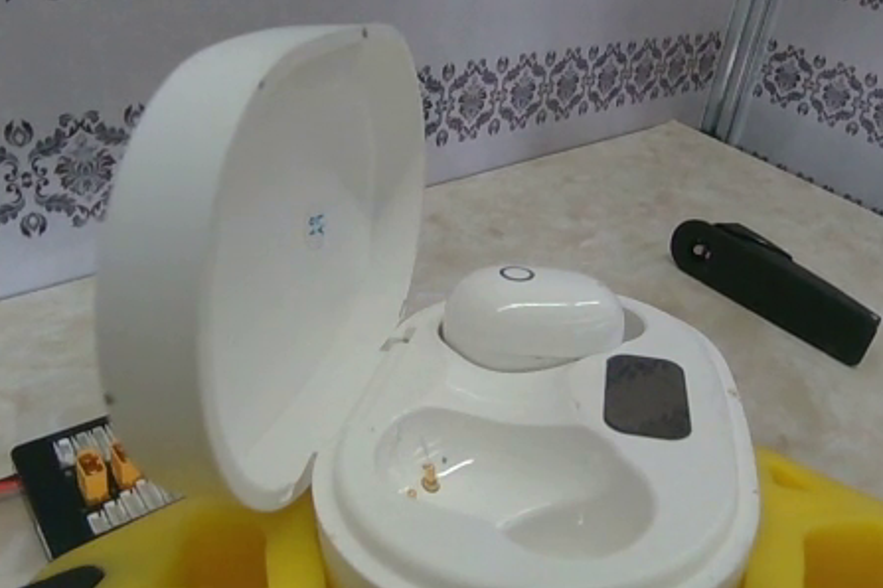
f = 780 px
Input: Estimate how far from the lens the case is.
Output: 6.4 centimeters.
Input: Set the gripper width for the black clip: how wide is it?
Output: 4.7 centimeters.
Input: dist the case at [544, 519] to the board at [91, 474]?
Output: 32.0 centimeters.
Input: How long is the black clip?
Output: 15.5 centimeters.
